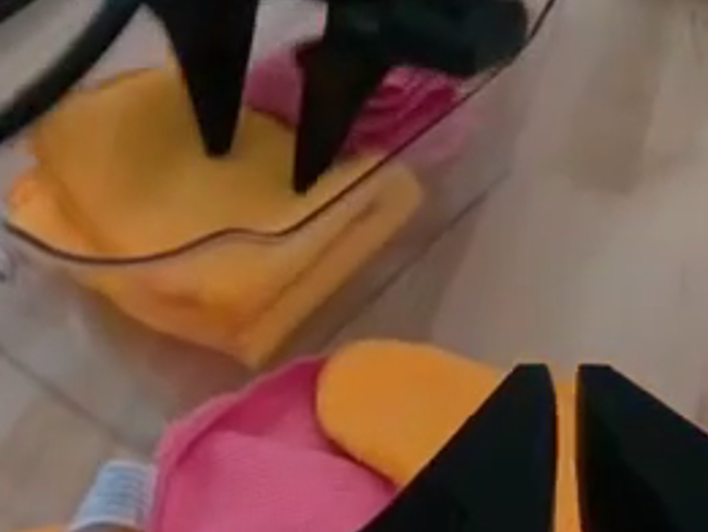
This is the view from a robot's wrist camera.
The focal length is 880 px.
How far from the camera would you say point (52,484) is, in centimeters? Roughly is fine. About 30 centimeters.
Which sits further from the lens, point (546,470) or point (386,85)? Point (386,85).
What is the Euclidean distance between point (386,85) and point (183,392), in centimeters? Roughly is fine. About 15 centimeters.
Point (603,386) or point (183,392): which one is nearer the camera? Point (603,386).
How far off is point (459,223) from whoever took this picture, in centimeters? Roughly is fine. About 39 centimeters.
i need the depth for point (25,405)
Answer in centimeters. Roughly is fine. About 32 centimeters.
